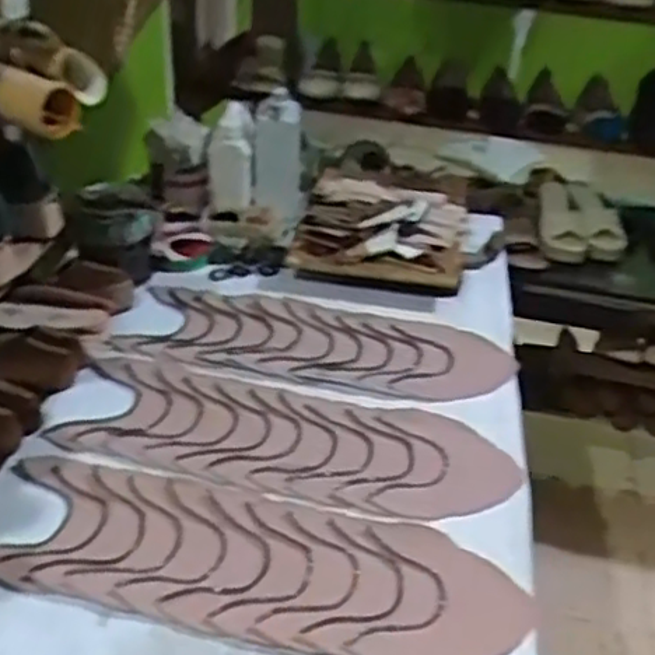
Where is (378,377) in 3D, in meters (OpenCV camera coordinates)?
(0.066, 0.064, 1.077)

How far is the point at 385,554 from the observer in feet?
2.756

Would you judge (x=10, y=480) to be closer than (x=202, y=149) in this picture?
Yes

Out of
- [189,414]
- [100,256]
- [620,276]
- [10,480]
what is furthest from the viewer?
[620,276]

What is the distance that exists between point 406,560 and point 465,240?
26.14 inches

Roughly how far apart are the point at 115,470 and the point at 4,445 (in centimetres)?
12.6

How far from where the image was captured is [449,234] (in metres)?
1.334

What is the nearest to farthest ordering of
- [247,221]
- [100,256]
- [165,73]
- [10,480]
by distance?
[10,480] → [100,256] → [247,221] → [165,73]

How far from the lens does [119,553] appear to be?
0.819 metres

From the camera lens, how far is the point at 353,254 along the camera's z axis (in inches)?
48.60

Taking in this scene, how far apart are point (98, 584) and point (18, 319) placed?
449 mm

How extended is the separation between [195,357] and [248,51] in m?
0.777

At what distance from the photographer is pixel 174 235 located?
4.344 ft

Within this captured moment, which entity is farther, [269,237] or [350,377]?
[269,237]

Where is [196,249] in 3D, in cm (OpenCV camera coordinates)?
(-20.5, -12.2, 129.9)

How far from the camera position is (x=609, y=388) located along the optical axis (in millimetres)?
1793

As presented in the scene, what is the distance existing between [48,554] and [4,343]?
319 millimetres

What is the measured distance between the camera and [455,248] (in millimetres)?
1319

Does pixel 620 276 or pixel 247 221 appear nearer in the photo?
pixel 247 221

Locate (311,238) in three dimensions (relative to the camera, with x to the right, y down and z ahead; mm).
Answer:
(-24, -136, 1261)

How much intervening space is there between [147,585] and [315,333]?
1.482 feet

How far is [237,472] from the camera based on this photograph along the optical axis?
3.014 ft

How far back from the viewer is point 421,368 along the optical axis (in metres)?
1.100
